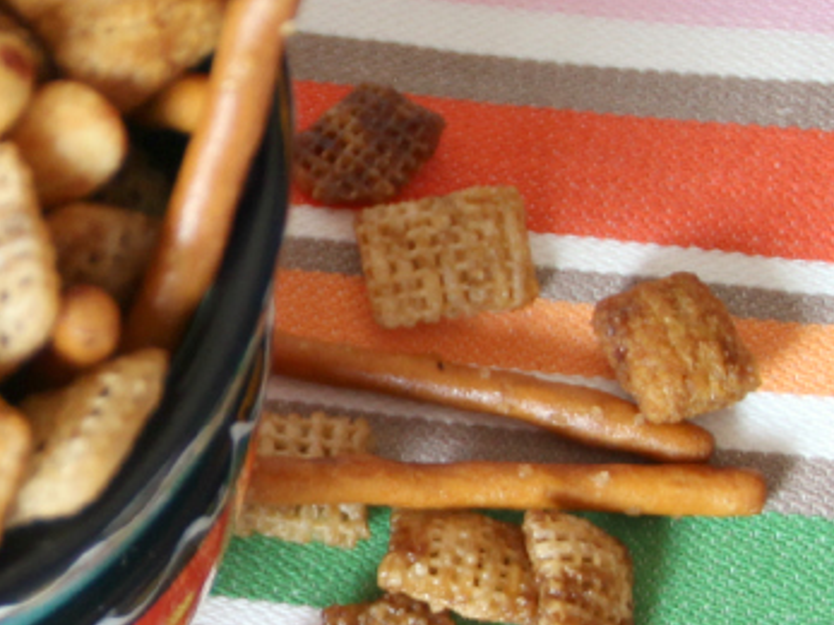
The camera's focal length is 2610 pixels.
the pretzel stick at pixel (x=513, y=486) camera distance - 33.5 cm
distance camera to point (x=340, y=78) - 35.6 cm
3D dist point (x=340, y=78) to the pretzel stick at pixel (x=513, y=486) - 6.4 cm
